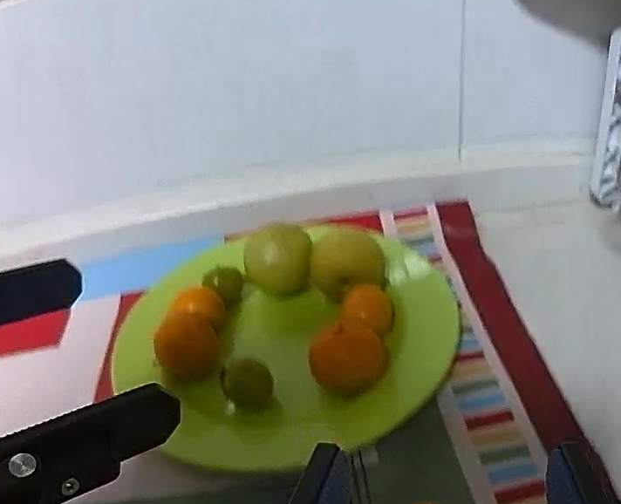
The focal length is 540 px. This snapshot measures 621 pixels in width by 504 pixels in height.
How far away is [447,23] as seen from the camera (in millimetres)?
378

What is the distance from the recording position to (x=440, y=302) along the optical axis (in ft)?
1.06

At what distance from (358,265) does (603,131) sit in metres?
0.24

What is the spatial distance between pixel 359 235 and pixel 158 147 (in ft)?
0.61

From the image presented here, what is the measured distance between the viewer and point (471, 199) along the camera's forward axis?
44.1 cm

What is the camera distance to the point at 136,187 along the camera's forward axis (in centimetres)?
43.5

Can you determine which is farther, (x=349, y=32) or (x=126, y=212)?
(x=126, y=212)

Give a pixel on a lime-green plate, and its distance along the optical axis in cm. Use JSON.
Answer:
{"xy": [414, 322], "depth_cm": 31.9}

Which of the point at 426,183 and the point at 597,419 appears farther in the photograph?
the point at 426,183

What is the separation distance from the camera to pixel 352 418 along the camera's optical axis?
26.6 centimetres

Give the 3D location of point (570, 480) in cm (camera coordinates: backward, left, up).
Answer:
(-9.0, -5.0, -4.5)

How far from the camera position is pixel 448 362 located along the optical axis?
27.9cm

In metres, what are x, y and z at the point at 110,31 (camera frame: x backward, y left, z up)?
(-0.366, 0.159, 0.166)

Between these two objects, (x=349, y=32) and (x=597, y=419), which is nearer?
(x=597, y=419)

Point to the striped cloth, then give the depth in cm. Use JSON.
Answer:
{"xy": [528, 498], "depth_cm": 22.0}

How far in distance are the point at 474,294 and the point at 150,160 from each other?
0.27 metres

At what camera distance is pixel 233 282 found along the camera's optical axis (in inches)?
14.62

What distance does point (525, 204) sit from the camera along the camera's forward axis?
1.459ft

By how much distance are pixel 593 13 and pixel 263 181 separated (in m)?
0.31
